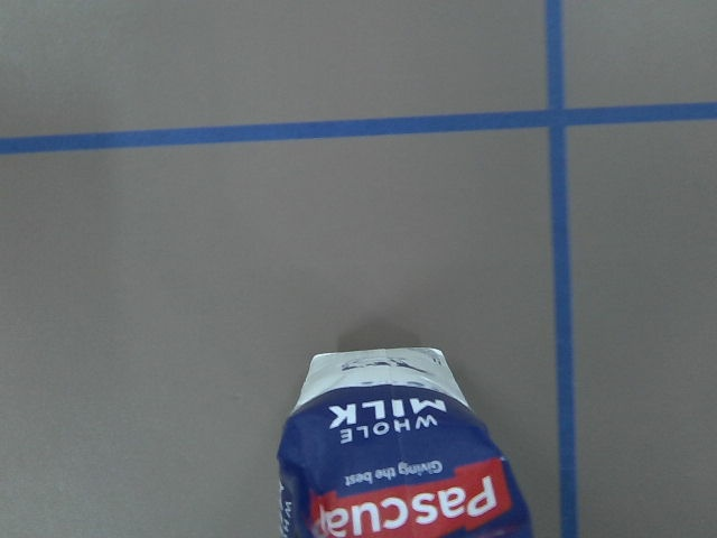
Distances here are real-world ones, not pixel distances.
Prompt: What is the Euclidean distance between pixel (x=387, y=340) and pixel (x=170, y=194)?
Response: 6.3 in

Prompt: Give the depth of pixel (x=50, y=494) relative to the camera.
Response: 12.7 in

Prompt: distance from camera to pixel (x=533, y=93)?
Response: 12.2 in

